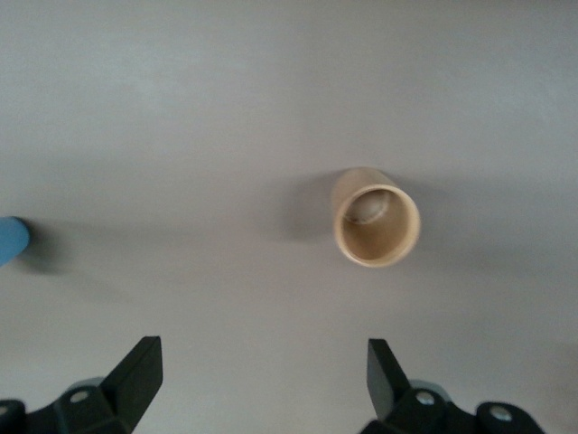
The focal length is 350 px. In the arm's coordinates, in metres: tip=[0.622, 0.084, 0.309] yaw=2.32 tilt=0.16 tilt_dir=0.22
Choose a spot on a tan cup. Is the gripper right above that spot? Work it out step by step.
Tan cup: pixel (376, 216)
Where the gripper would land: (299, 204)
Error right in the picture ≈ 0.098 m
Error up in the picture ≈ -0.012 m
Picture right, in the arm's axes = (cos(yaw), sin(yaw)) = (cos(2.32), sin(2.32)) = (-0.681, 0.732)
Picture up, in the arm's axes = (-sin(yaw), cos(yaw)) = (-0.732, -0.681)
Move = error right × picture right + error up × picture up = 0.098 × (-0.681, 0.732) + (-0.012) × (-0.732, -0.681) = (-0.058, 0.080) m
Target = tip + move = (0.622, 0.084) + (-0.058, 0.080) = (0.564, 0.164) m
Distance to move = √((-0.058)² + 0.080²) = 0.099 m
Lined up (within 0.02 m)? 0.099 ≥ 0.02, so no
